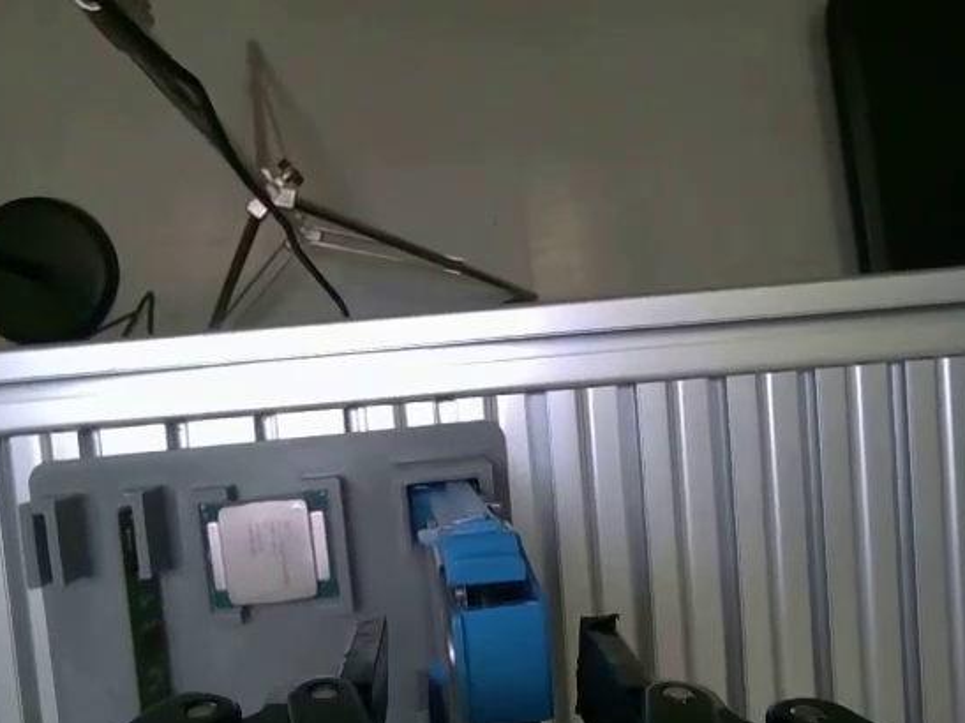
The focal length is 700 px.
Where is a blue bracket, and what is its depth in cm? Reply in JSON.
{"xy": [496, 609], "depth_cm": 15.1}
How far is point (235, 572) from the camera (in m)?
0.30
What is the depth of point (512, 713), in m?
0.15
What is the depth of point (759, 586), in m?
0.32
